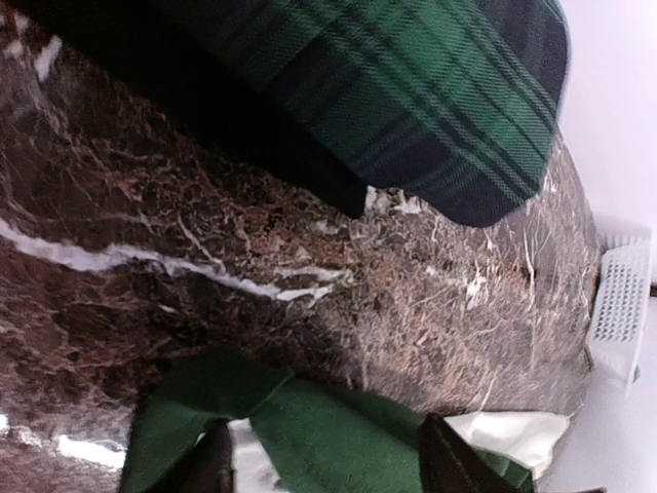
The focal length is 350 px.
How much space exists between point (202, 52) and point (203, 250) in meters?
0.067

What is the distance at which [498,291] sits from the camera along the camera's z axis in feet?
0.819

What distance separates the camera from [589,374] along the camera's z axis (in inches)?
23.28

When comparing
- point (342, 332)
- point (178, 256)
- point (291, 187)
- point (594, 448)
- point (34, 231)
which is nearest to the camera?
point (34, 231)

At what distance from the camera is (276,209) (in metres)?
0.138

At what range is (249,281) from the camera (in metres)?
0.133

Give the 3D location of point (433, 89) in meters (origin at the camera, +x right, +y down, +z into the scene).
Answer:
(0.031, -0.043, 0.085)

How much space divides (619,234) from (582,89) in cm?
36.2

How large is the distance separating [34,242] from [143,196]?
0.135 feet

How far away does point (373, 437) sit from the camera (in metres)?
0.147

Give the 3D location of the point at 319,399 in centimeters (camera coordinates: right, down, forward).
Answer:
(0.0, 6.6, 14.4)

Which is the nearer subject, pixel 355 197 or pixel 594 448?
pixel 355 197

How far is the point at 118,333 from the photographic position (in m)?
0.105

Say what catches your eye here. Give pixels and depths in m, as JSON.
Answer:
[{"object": "dark green plaid garment", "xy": [441, 92], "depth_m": 0.086}]

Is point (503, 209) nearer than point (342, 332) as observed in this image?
Yes

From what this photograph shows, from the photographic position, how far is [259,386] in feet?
0.395

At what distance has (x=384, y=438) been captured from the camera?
5.86 inches

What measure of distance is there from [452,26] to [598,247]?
63.9cm
